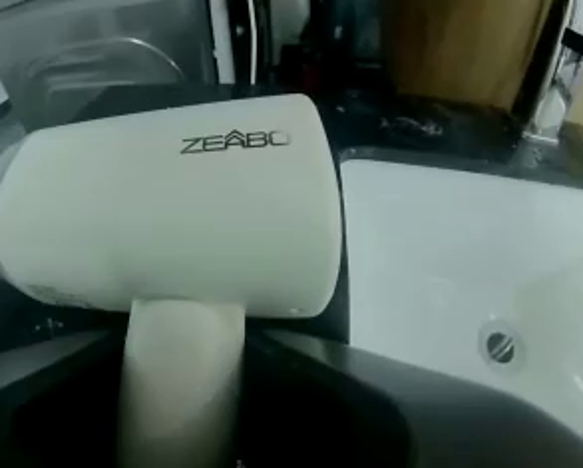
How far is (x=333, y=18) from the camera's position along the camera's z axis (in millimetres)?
1052

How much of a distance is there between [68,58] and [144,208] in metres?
0.534

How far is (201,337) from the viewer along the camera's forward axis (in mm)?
85

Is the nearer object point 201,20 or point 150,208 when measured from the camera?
point 150,208

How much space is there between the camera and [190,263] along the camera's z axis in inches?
3.20

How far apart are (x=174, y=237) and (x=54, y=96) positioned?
0.614 m

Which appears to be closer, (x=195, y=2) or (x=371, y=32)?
(x=195, y=2)

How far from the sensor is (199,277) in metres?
0.083

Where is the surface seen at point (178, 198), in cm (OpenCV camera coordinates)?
(-3.1, -0.9, 7.9)

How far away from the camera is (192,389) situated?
0.081 metres

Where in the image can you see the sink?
(552, 271)

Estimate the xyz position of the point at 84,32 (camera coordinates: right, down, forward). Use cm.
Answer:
(-31.6, -32.7, 33.8)

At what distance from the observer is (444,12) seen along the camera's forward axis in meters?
0.314

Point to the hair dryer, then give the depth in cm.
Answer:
(168,208), 7.8 cm

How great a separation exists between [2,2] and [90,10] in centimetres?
20.3

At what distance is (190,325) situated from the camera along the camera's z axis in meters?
0.084

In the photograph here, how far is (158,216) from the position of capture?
0.078m

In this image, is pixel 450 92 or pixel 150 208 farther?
pixel 450 92

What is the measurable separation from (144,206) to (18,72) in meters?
0.645
